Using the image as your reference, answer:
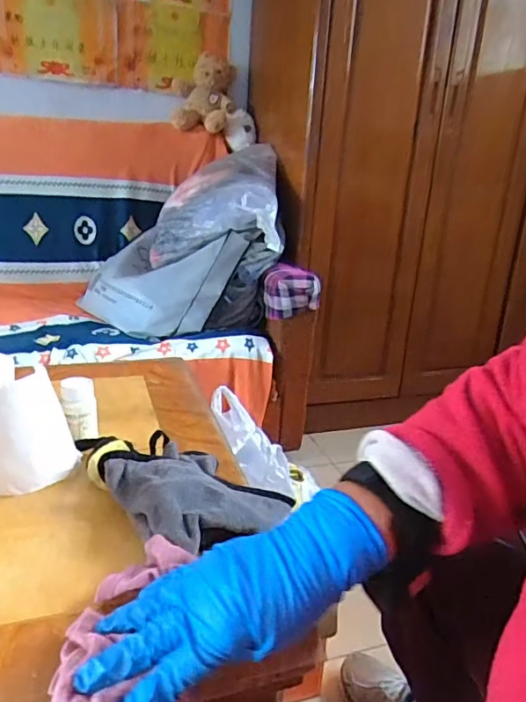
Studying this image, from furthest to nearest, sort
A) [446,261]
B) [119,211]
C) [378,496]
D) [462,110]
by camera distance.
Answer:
[446,261], [119,211], [462,110], [378,496]

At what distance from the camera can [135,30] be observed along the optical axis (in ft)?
5.449

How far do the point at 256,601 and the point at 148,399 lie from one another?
18.58 inches

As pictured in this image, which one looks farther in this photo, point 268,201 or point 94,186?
point 94,186

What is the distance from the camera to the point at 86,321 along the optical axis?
138.8 centimetres

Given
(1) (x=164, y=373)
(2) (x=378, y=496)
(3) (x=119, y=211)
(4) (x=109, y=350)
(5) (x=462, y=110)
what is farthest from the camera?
(3) (x=119, y=211)

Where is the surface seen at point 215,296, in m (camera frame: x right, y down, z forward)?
(-0.122, -0.138, 1.352)

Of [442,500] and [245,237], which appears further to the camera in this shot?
[245,237]

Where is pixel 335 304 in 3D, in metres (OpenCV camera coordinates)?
(0.239, -0.152, 1.748)

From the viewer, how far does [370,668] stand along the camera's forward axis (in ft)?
2.763

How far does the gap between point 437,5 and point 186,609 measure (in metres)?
1.430

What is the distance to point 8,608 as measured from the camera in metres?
0.408

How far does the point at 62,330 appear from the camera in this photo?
1347mm

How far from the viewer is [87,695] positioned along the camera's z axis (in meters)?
0.332

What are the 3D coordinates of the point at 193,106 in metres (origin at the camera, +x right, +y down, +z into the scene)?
(-0.216, -0.766, 1.657)

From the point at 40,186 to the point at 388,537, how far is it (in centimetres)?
150.0

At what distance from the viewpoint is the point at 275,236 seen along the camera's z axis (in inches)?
51.71

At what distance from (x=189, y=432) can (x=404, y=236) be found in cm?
122.4

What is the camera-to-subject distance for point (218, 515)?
18.71 inches

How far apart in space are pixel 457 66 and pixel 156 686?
158.3cm

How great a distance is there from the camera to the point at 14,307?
4.932 feet

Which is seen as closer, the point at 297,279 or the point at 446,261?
the point at 297,279

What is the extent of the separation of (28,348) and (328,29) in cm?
98.9
